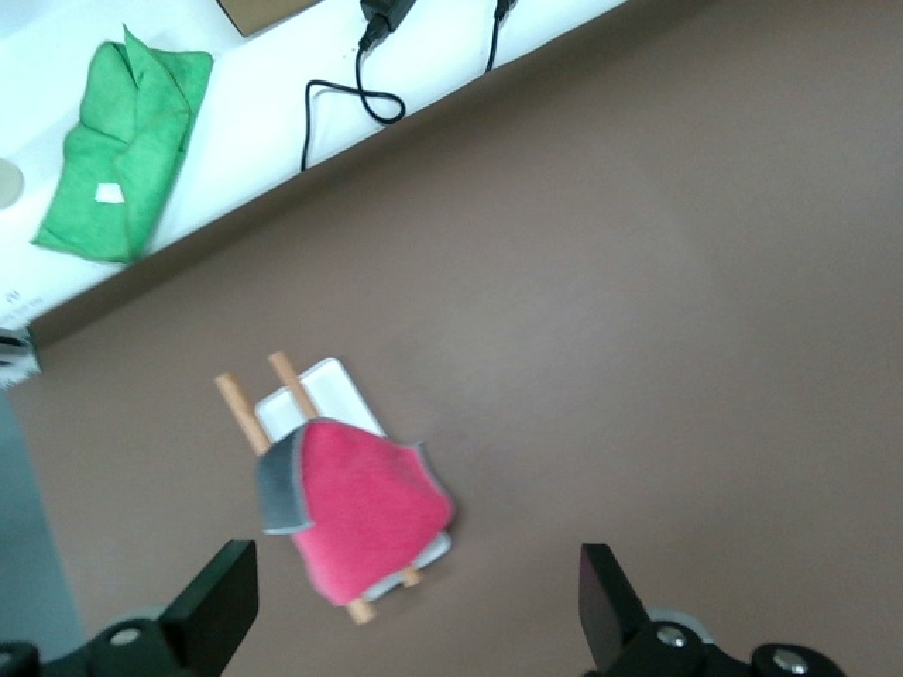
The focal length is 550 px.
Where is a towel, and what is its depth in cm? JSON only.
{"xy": [123, 151], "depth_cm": 63.0}
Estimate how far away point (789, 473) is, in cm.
52.9
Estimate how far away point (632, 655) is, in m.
0.098
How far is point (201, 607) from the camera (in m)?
0.117
